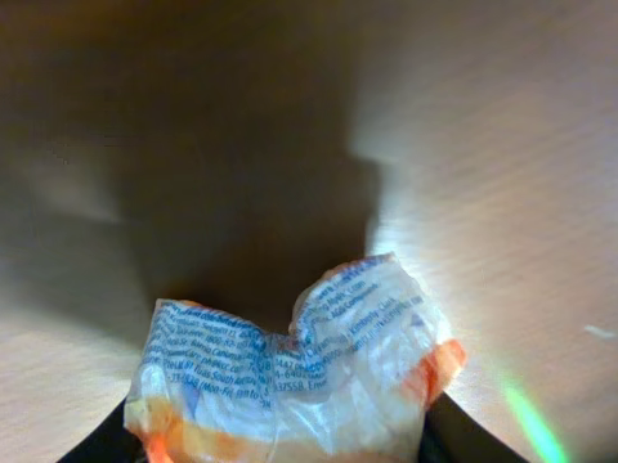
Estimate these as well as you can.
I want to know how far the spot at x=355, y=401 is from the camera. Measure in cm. That's 6.6cm.
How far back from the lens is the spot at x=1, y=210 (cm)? That's 5.9cm.
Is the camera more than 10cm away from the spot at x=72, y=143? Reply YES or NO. NO
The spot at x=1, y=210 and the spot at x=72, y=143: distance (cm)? Roughly 1.7cm.
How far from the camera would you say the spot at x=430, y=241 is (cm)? Approximately 9.1cm.
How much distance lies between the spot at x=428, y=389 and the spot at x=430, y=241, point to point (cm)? Roughly 3.4cm.
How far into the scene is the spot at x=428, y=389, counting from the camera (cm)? The camera is 6.7cm from the spot at x=428, y=389.
